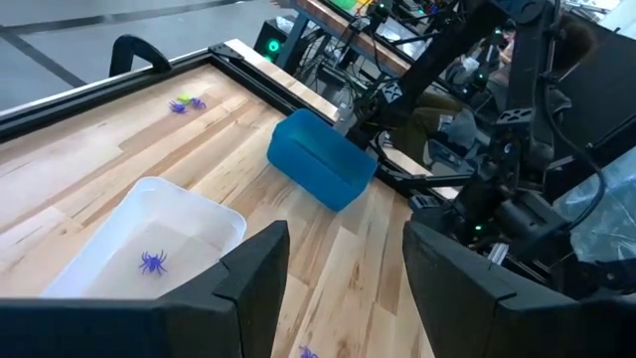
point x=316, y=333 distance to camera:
39.9 cm
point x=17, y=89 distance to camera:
142.7 cm
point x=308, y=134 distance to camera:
63.6 cm
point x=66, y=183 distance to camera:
36.8 cm
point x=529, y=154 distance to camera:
39.7 cm
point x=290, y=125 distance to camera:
59.3 cm
